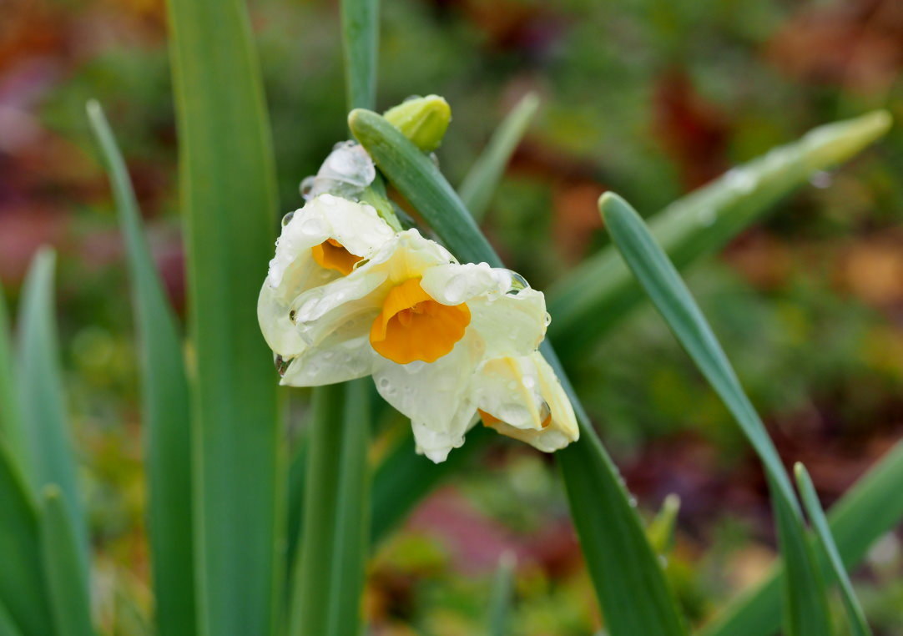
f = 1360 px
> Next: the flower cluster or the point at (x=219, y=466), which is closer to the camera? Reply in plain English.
The flower cluster is the nearer one.
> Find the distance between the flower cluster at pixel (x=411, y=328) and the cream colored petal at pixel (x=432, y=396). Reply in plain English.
The distance is about 0.5 inches.
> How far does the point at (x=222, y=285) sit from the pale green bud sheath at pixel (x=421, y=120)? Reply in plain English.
Roughly 2.9 inches.
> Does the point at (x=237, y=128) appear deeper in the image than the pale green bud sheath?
yes
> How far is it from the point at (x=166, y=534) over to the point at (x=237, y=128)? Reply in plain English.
4.5 inches or so.
